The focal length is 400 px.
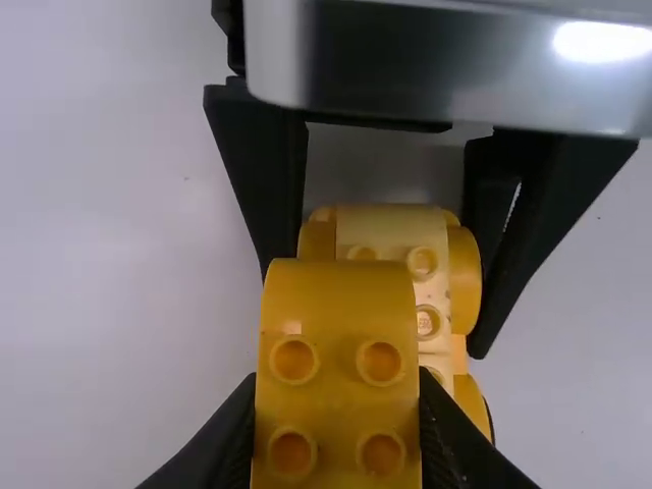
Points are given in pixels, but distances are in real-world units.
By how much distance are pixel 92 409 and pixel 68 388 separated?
0.038ft

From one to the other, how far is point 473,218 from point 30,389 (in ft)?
0.550

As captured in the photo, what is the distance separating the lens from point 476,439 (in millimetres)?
62

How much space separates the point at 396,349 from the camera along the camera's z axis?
0.253 ft

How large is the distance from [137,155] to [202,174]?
29 mm

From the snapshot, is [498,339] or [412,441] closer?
[412,441]

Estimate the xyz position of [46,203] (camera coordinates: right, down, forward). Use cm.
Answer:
(-11.5, -1.8, 15.7)

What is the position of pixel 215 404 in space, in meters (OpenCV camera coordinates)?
(-0.042, 0.055, 0.138)

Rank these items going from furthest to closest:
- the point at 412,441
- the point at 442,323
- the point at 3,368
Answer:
the point at 3,368, the point at 442,323, the point at 412,441

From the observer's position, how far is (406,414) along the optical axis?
0.074m

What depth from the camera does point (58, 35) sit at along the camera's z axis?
6.96 inches

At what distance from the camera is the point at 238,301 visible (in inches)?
5.80

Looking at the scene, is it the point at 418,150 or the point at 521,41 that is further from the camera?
the point at 418,150

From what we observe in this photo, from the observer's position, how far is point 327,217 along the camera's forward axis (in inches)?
4.69

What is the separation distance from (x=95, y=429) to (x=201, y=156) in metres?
0.107

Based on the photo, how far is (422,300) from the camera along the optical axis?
0.108 m

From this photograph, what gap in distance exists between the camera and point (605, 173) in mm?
94

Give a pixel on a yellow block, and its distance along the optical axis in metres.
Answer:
[338,307], 0.081 metres
